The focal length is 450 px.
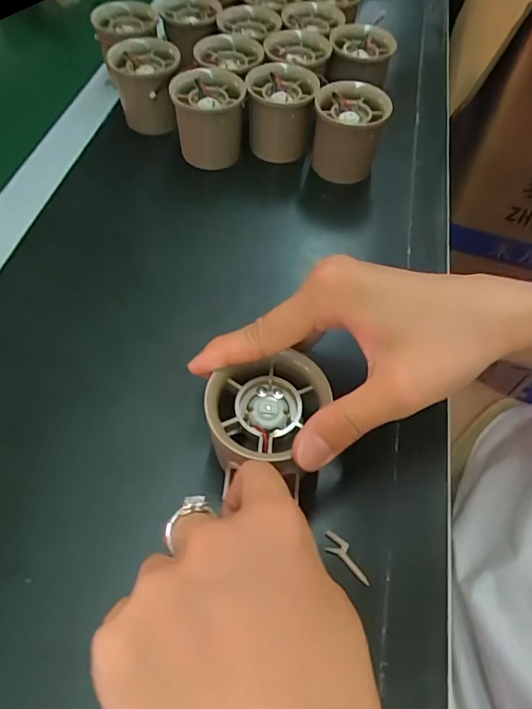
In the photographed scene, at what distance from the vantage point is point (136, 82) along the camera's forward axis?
34.8 centimetres

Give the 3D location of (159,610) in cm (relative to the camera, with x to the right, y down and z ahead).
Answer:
(-2.9, 7.0, 12.3)

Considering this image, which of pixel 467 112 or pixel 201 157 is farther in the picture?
pixel 467 112

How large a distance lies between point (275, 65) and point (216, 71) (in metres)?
0.049

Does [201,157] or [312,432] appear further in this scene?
[201,157]

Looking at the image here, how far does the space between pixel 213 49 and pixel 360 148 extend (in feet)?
0.513

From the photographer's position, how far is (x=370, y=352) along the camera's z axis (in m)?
0.184

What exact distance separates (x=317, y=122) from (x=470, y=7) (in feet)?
1.503

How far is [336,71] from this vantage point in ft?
1.281

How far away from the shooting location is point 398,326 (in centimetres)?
17.8

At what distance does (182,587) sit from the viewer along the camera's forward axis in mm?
124

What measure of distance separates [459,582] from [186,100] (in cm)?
41.2

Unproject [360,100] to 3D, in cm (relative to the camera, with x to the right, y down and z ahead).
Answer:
(7.3, -19.6, 34.6)

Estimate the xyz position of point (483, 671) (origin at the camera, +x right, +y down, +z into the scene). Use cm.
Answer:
(14.4, 21.0, 29.6)

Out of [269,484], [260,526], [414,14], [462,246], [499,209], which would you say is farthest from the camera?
[414,14]

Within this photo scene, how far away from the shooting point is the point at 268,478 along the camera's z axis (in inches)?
6.48

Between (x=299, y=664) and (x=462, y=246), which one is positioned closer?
(x=299, y=664)

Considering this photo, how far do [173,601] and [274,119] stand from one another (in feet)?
1.086

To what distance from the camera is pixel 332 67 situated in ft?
1.266

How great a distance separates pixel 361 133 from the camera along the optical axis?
0.326m

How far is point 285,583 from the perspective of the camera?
125mm

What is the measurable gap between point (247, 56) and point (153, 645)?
1.371 ft

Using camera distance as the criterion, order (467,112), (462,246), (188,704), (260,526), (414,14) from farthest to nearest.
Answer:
(414,14) > (462,246) > (467,112) > (260,526) > (188,704)
